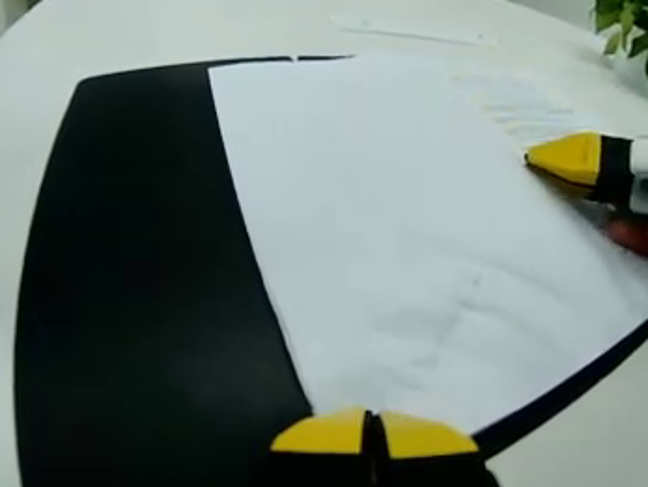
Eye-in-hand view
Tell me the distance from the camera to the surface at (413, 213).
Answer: 19.2 cm.
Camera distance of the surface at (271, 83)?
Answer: 27.3 cm.
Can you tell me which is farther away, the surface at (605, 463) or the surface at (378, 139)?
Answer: The surface at (378, 139).
